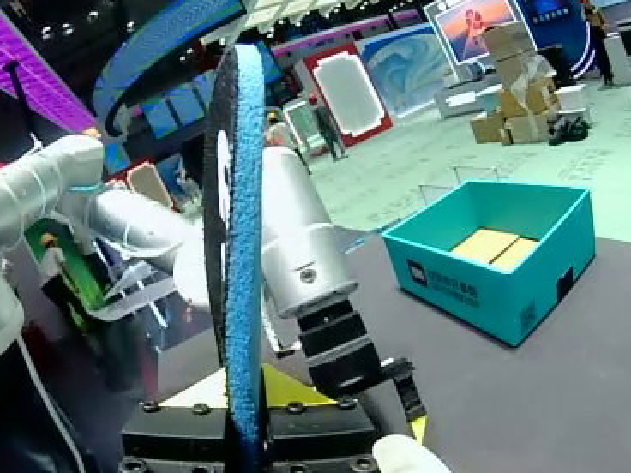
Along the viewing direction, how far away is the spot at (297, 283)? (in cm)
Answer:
36 cm
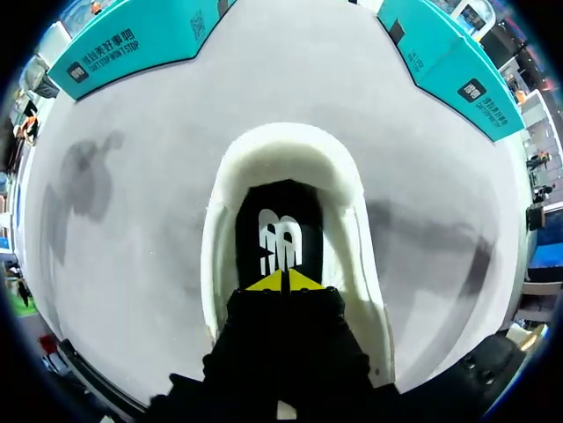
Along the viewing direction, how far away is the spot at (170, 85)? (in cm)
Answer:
18 cm
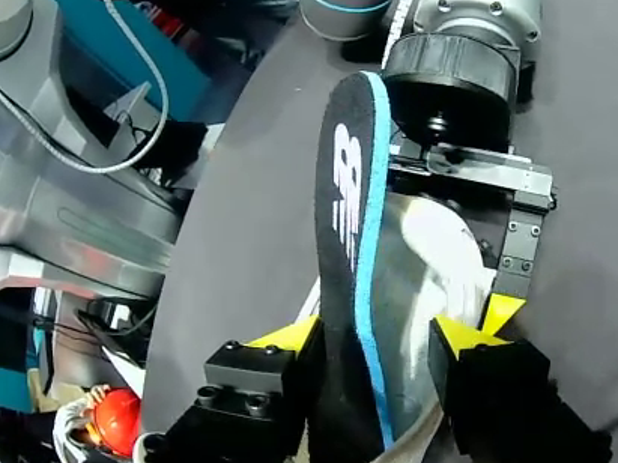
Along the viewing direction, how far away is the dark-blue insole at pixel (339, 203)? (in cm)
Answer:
12 cm
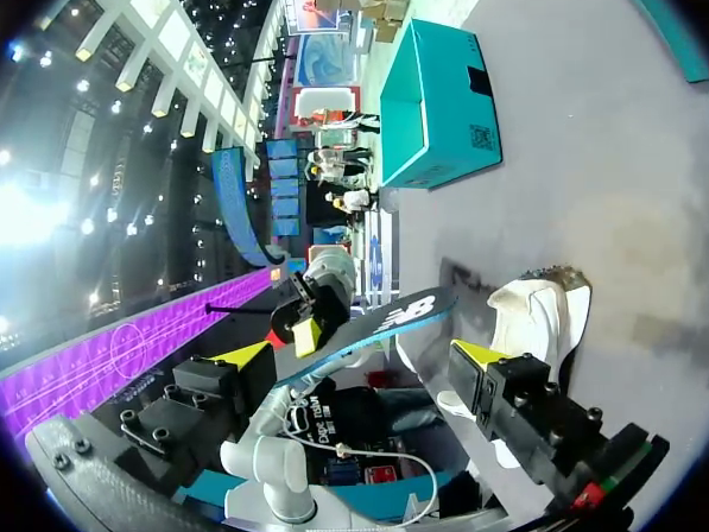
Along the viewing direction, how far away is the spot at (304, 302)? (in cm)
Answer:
31 cm
